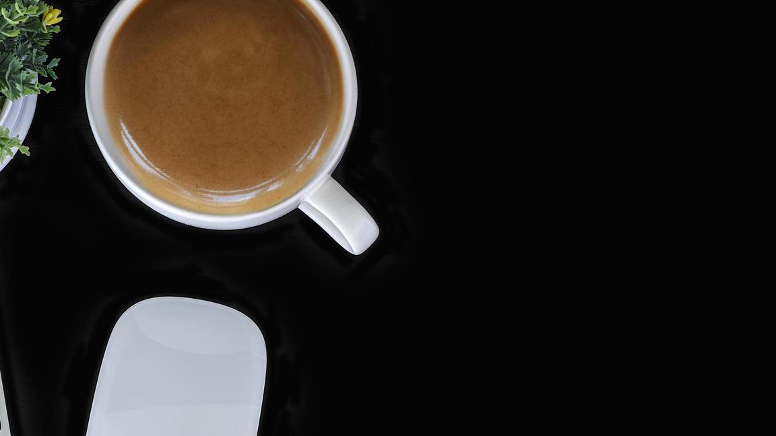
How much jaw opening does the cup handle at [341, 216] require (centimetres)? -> It's about 1.3 centimetres across.
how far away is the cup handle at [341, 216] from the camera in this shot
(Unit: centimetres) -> It's 35.6 centimetres away.
